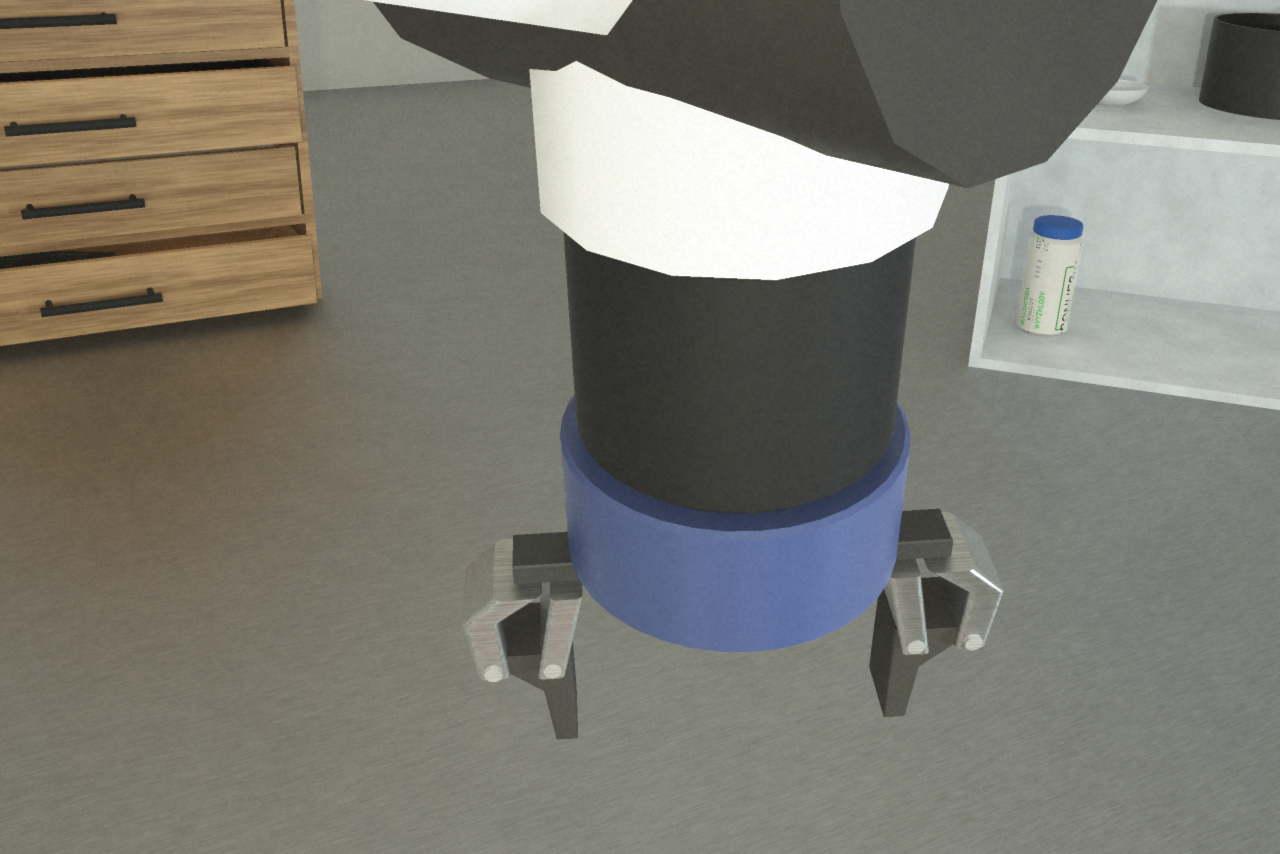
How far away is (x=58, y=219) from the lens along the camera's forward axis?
1478 mm

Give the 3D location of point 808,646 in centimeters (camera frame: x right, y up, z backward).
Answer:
(13.3, -17.3, -98.7)

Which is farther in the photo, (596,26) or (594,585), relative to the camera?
(594,585)

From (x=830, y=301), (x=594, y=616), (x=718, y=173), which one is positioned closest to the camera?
(x=718, y=173)

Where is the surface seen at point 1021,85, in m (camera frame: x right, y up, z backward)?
(0.060, 0.053, -0.196)

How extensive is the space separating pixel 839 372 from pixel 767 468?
0.081ft

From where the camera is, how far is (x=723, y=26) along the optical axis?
0.580 feet

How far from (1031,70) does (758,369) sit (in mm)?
74

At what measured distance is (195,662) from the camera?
95.2 cm

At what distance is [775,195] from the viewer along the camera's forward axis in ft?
0.701

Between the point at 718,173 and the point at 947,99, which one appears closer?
the point at 947,99

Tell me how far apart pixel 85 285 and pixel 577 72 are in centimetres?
142.5

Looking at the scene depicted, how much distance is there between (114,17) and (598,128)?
136.4 cm

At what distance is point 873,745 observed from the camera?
88.2 cm

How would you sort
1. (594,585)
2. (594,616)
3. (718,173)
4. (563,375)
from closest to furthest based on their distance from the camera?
(718,173) < (594,585) < (594,616) < (563,375)

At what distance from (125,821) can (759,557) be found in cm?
68.1

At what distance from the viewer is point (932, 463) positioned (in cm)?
127.5

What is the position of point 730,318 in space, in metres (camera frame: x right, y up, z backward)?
(0.017, 0.020, -0.234)

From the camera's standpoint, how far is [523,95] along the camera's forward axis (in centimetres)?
292.3

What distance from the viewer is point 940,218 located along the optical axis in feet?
6.807

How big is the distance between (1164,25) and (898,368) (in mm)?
1519

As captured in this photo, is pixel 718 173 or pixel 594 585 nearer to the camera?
pixel 718 173

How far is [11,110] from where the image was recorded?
4.492 feet
